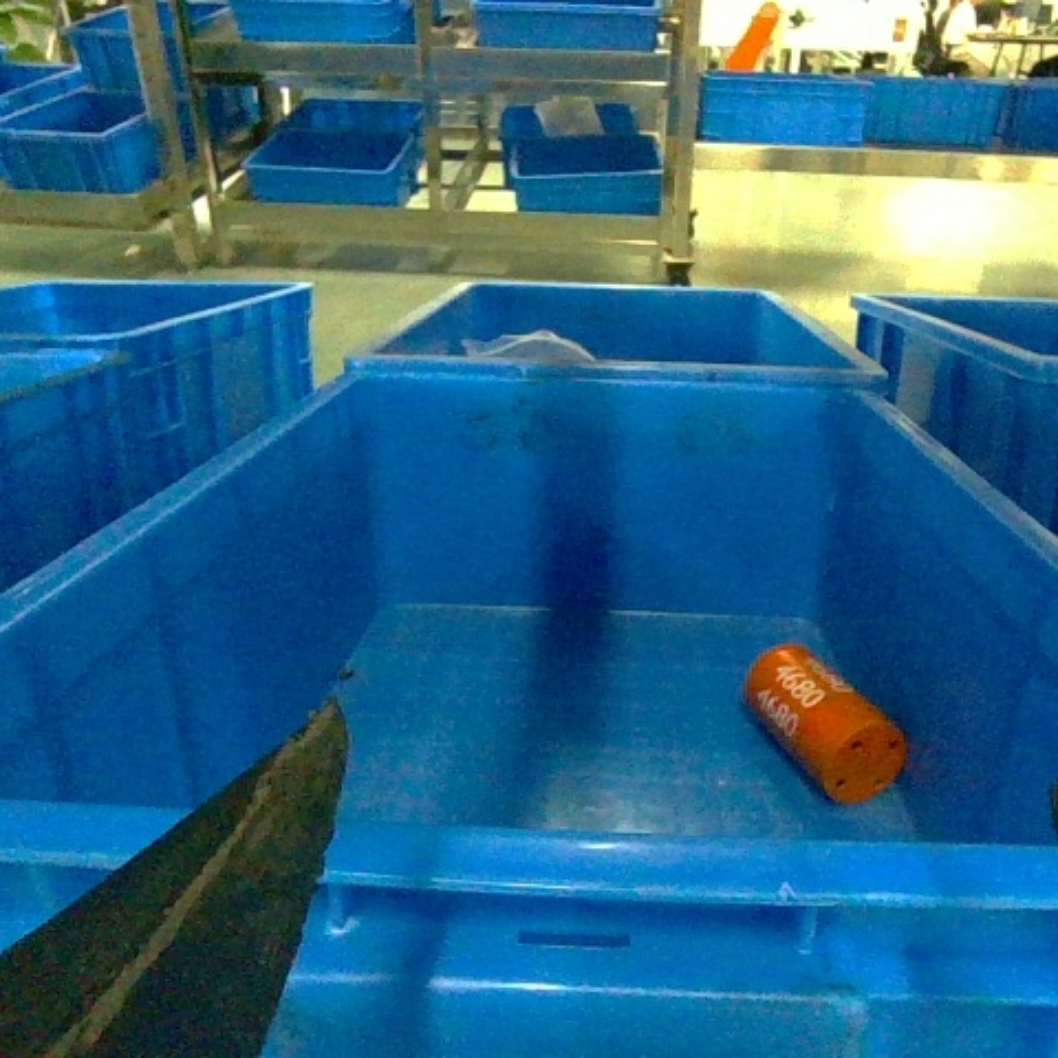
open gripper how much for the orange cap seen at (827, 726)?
About 4.2 cm
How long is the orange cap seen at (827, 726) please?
About 8.9 cm
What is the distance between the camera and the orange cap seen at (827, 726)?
About 41.1 cm
